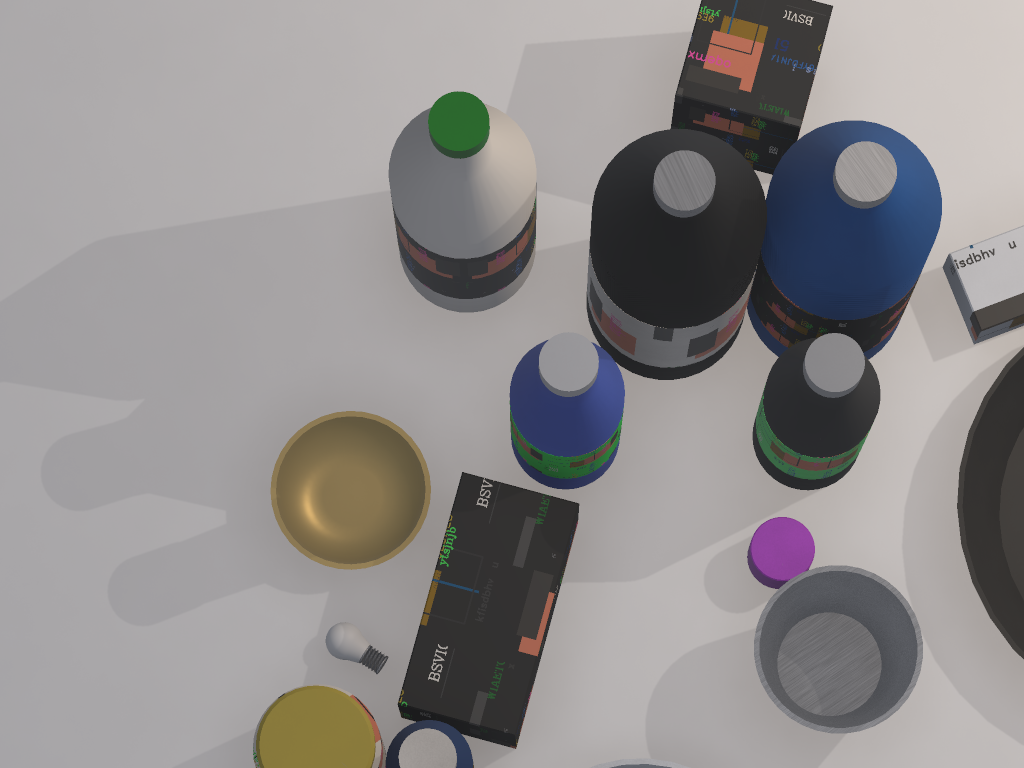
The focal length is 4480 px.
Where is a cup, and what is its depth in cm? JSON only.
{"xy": [838, 649], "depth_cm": 244.0}
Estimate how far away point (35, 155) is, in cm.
249.3
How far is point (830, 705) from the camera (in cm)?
243.5
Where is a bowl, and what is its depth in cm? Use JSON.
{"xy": [350, 490], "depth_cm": 245.6}
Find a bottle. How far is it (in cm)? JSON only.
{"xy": [844, 236], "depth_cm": 220.9}
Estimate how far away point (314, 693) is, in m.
2.330
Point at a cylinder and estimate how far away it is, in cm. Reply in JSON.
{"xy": [780, 551], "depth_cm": 241.8}
